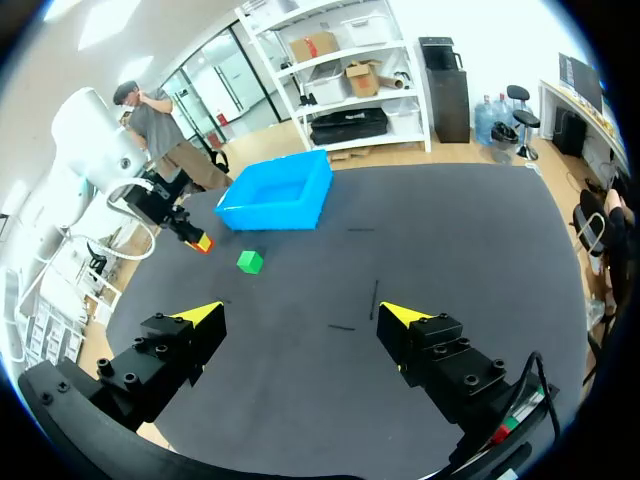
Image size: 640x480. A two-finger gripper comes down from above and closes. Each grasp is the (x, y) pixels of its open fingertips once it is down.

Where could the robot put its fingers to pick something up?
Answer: [[246, 277], [260, 252]]

